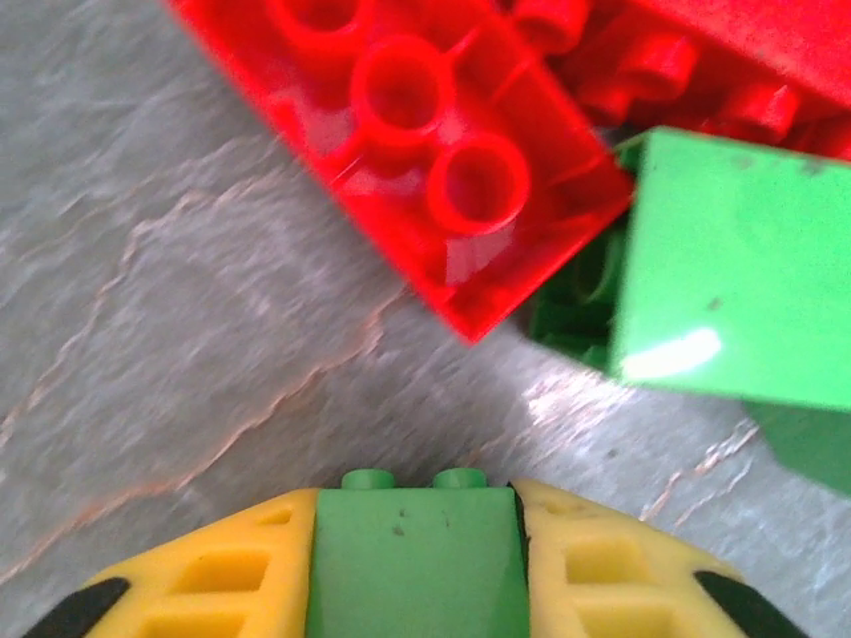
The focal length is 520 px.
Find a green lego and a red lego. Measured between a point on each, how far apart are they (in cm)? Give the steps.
Green lego: at (415, 564), depth ≈ 7.4 cm
Red lego: at (746, 69), depth ≈ 6.6 cm
Gap in the image plane ≈ 7.9 cm
Depth gap = 7.4 − 6.6 = 0.8 cm
Distance = √(gap in the image plane² + depth gap²) = √(7.9² + 0.8²) = 7.9 cm
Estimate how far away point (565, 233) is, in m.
0.078
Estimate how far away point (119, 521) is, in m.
0.091
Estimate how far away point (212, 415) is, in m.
0.091
